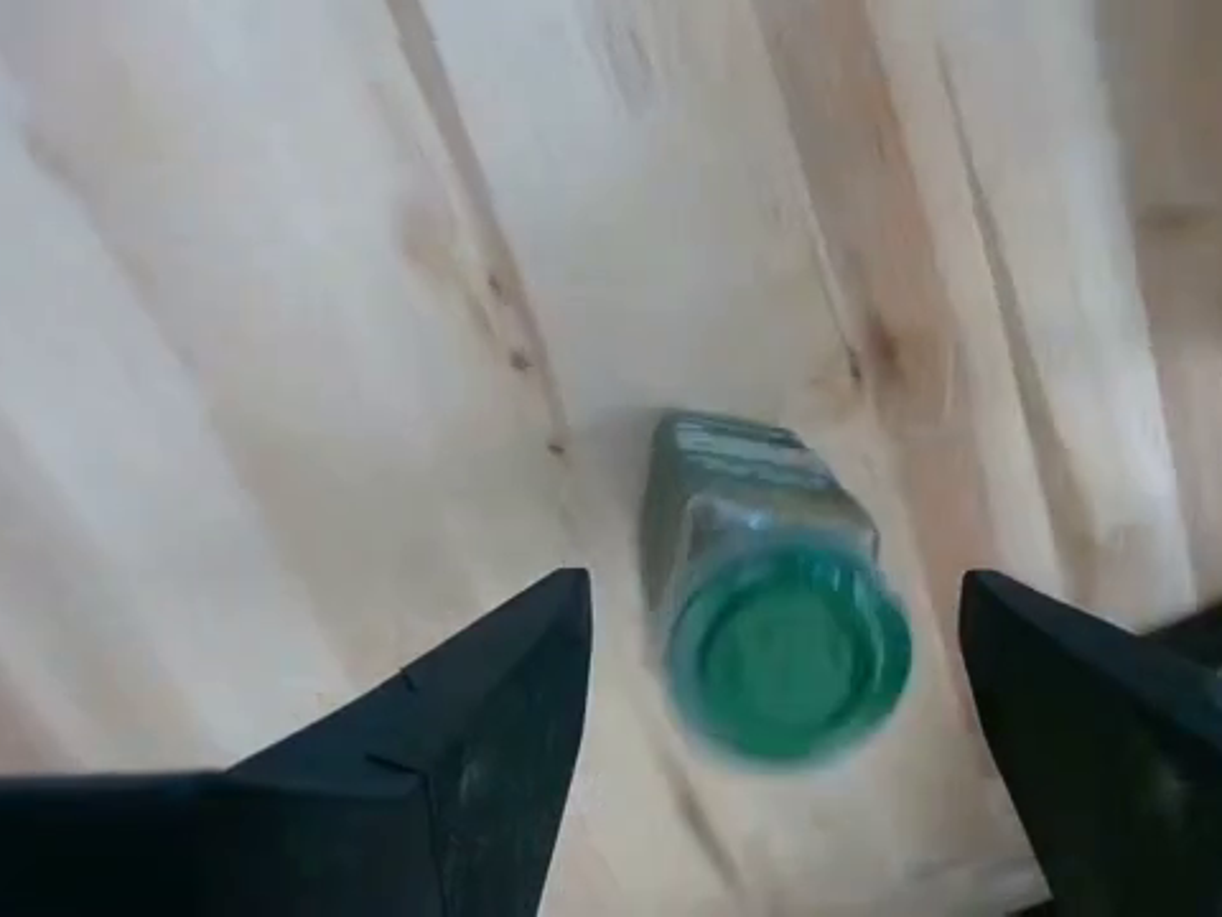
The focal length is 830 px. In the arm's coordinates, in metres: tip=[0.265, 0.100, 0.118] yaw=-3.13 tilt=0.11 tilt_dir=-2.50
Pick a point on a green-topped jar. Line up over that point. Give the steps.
Green-topped jar: at (780, 625)
Spot straight below the gripper: (698, 392)
Error right in the image ≈ 0.005 m
Error up in the image ≈ -0.017 m
Image right, in the arm's axes = (cos(yaw), sin(yaw)) = (cos(-3.13), sin(-3.13)) = (-1.000, -0.012)
Image up, in the arm's axes = (-sin(yaw), cos(yaw)) = (0.012, -1.000)
Move = error right × image right + error up × image up = 0.005 × (-1.000, -0.012) + (-0.017) × (0.012, -1.000) = (-0.005, 0.017) m
Goal = tip + move = (0.265, 0.100) + (-0.005, 0.017) = (0.260, 0.117) m
Distance to move = √((-0.005)² + 0.017²) = 0.018 m
Lined up to begin with (within 0.02 m)? 0.018 < 0.02, so yes
